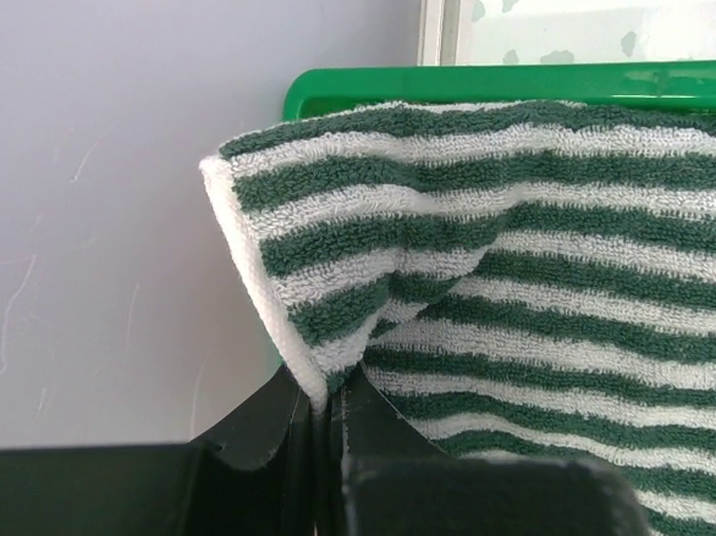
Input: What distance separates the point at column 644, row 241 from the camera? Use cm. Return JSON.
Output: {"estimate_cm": 13.5}
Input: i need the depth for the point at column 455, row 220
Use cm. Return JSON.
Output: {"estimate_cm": 12.8}
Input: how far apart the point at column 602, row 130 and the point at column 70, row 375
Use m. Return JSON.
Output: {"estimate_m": 0.191}
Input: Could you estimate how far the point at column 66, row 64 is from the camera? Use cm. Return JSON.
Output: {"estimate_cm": 14.7}
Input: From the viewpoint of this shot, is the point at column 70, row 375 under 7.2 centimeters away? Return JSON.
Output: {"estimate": false}
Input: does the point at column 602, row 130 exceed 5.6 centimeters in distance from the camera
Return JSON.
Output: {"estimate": true}
